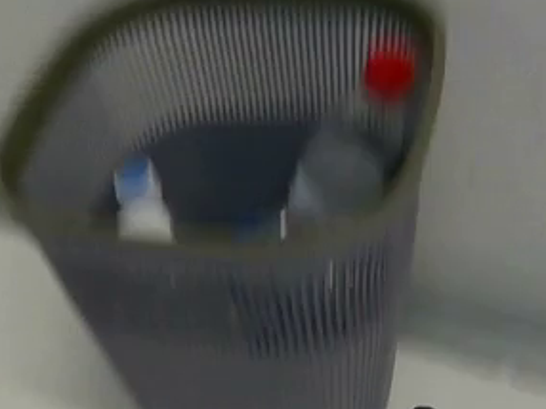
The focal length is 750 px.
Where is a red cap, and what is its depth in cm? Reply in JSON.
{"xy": [388, 79], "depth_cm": 46.9}
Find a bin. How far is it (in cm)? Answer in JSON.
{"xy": [249, 343], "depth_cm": 43.9}
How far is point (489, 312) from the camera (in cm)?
68.5
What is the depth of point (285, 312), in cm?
40.8
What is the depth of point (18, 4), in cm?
70.2
